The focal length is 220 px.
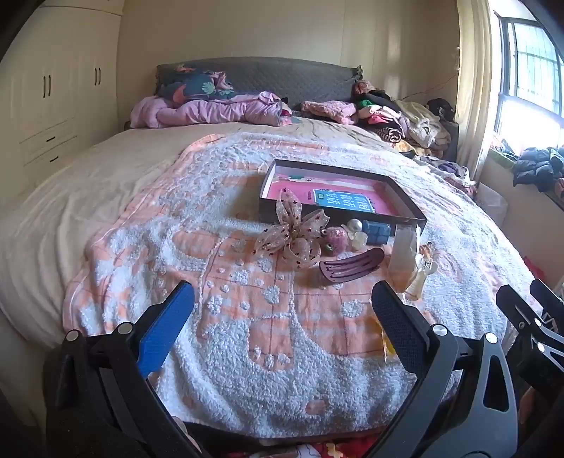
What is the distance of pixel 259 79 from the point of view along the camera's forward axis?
176.5cm

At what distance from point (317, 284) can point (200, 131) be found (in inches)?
43.46

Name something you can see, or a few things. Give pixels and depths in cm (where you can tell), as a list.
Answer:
- see-through sparkly ribbon bow (296, 233)
- headboard (268, 76): 175.6 cm

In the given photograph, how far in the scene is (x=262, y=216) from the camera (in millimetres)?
342

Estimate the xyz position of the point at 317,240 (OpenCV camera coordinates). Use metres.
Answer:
(0.049, 0.021, 0.288)

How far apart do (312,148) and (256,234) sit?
23.03 inches

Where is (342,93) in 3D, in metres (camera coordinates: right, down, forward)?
(0.610, -1.304, 1.816)

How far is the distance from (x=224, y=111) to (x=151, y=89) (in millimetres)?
1519

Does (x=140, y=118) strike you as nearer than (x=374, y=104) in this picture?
Yes

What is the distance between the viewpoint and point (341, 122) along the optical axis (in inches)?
62.42

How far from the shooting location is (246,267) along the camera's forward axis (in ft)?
0.858

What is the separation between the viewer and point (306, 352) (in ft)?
0.606

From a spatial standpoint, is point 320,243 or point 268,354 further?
point 320,243

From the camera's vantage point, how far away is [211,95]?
1.248m

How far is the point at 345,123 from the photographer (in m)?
1.600

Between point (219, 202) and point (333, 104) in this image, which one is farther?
point (333, 104)

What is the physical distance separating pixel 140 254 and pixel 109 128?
278.6 centimetres

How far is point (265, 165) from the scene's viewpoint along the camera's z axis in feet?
1.898
